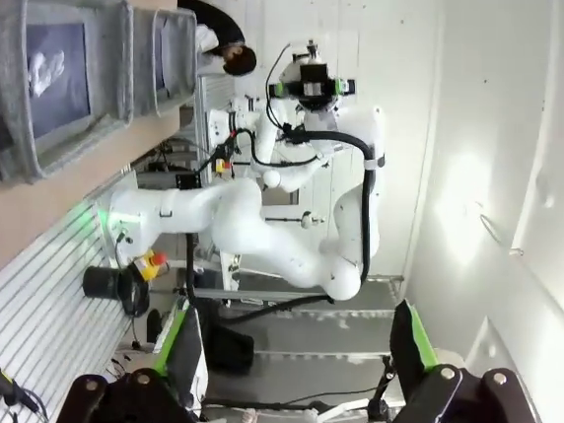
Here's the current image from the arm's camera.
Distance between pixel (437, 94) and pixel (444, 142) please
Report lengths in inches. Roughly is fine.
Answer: About 22 in.
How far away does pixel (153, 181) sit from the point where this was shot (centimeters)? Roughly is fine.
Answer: About 210 cm.
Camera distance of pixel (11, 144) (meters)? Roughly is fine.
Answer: About 0.30 m.
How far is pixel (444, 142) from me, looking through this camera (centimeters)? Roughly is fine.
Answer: About 324 cm.
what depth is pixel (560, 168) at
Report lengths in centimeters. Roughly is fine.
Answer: About 155 cm.
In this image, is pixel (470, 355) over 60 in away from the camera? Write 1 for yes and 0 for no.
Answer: 1
